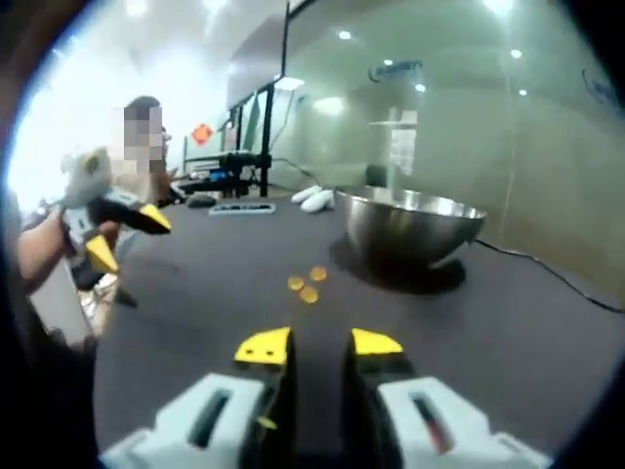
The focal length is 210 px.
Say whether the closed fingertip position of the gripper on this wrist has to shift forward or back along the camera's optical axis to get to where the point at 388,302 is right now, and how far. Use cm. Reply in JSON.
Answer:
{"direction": "forward", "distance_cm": 5.6}

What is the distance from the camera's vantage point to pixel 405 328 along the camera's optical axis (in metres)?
0.15

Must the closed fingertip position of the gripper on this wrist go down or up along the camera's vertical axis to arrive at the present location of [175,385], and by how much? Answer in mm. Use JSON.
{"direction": "down", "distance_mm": 35}

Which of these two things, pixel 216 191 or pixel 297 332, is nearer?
pixel 297 332

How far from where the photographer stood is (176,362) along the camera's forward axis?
0.09 m

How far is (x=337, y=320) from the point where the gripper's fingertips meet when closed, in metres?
0.03

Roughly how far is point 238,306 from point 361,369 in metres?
0.13

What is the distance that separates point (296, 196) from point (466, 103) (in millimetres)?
618

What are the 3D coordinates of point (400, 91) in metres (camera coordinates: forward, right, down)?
(0.561, 0.289, -0.521)

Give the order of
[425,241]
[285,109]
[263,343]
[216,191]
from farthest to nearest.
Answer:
[216,191] → [285,109] → [425,241] → [263,343]

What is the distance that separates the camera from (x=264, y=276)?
0.22 m

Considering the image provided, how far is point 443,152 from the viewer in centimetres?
50.8

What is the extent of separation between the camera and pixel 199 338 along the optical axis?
0.392 ft

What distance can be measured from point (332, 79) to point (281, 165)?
2.375 ft

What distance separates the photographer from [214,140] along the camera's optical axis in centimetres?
321.4

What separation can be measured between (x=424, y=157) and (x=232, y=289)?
25.63 inches

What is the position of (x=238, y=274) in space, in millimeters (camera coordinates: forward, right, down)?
(215, -91, 42)

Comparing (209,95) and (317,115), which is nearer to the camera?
(317,115)

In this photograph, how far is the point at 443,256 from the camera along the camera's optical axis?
0.18 metres

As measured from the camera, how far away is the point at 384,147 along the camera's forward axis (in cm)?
69.3

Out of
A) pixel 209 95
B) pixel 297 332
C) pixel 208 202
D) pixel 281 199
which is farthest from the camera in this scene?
pixel 209 95

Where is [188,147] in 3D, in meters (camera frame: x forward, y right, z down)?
(3.064, -2.495, -1.706)

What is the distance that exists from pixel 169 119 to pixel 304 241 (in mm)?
4148

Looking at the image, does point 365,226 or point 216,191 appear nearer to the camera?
point 365,226

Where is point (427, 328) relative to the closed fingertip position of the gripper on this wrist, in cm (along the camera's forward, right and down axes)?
(1.7, 7.9, 2.3)

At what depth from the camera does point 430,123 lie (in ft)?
1.70

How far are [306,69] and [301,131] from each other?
43.4 cm
